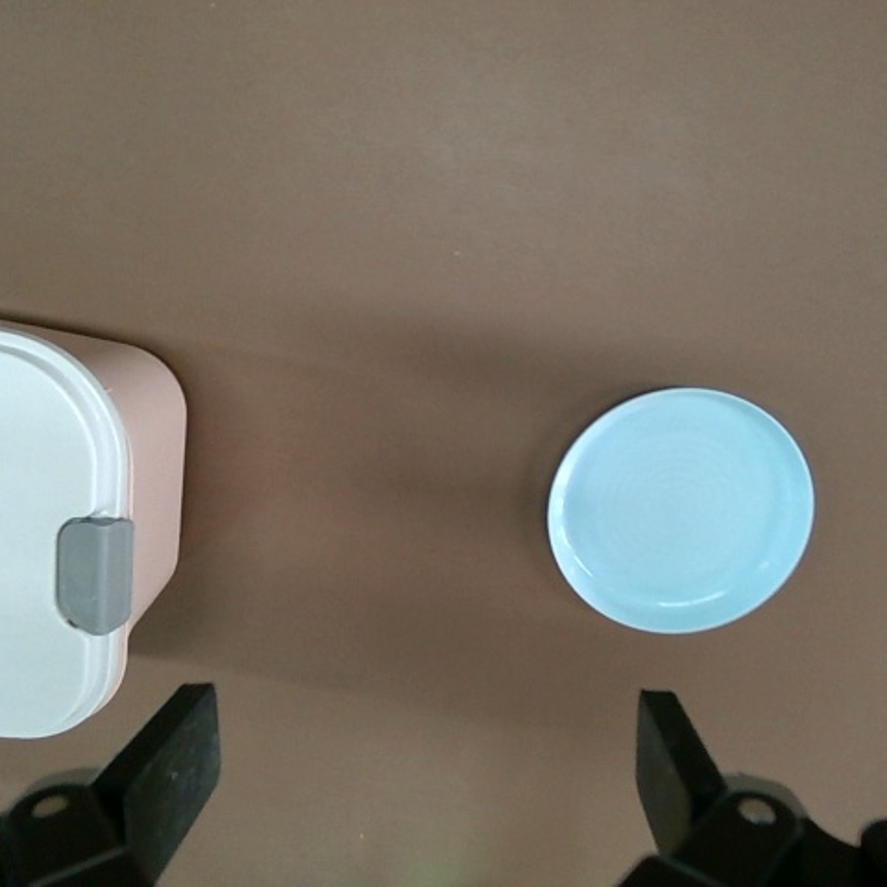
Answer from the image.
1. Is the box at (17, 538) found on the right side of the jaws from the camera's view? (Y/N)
N
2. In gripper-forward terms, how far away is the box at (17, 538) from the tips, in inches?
About 8.3 inches
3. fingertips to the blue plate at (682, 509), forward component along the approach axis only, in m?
About 0.354 metres
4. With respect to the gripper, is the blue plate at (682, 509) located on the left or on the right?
Right
